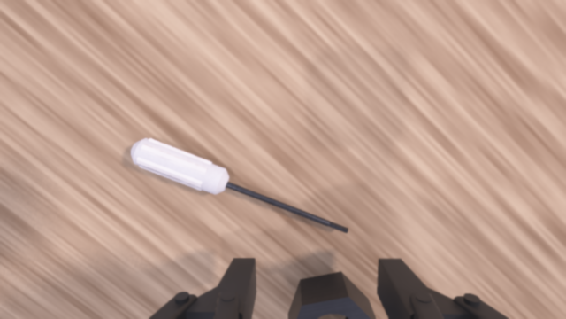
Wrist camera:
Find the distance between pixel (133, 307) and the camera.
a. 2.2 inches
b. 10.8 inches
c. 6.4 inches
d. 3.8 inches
c. 6.4 inches
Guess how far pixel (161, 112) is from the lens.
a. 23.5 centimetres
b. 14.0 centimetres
b. 14.0 centimetres
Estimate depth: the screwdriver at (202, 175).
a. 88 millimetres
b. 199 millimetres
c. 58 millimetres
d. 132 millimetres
d. 132 millimetres
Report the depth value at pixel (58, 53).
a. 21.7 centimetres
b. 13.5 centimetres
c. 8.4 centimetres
b. 13.5 centimetres
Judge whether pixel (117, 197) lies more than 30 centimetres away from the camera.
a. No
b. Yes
a. No
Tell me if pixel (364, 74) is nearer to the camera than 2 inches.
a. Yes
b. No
b. No
